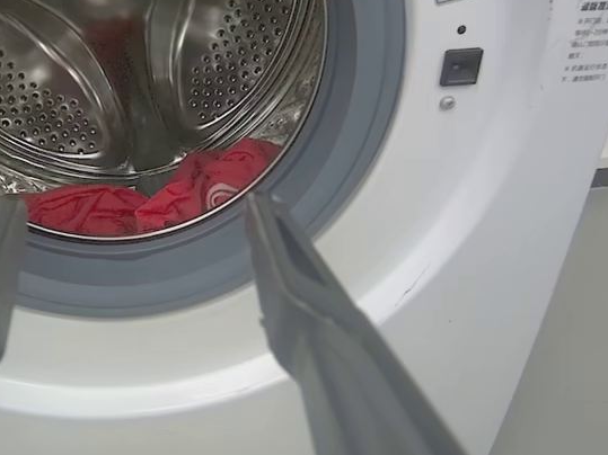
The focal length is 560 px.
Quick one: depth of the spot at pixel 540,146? around 387 millimeters
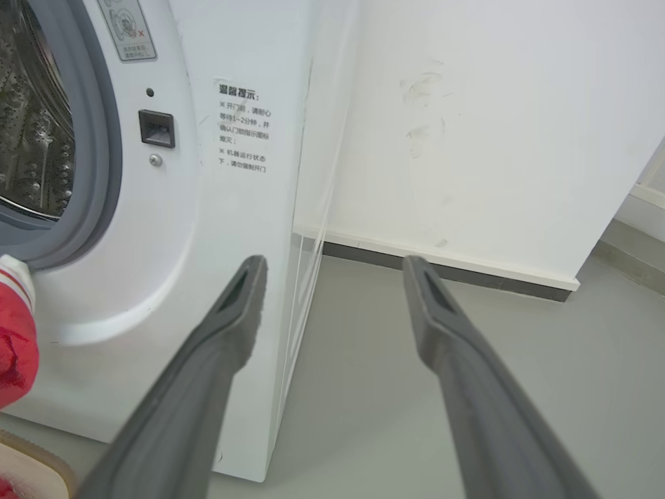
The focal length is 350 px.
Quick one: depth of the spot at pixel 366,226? around 917 millimeters
